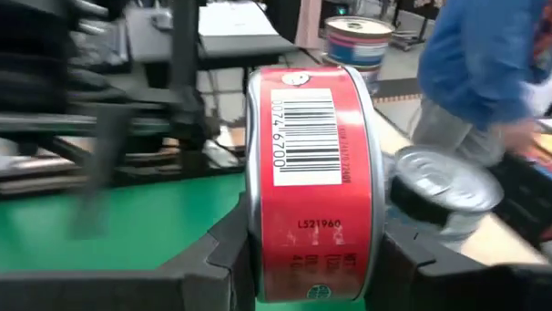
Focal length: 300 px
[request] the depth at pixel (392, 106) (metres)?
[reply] roughly 2.878 m
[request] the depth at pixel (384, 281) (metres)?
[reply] roughly 0.073 m
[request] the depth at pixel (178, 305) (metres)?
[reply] roughly 0.036 m
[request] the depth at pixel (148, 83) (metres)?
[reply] roughly 0.830 m
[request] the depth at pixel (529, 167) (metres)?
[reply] roughly 1.495 m
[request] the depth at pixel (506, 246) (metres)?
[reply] roughly 0.309 m
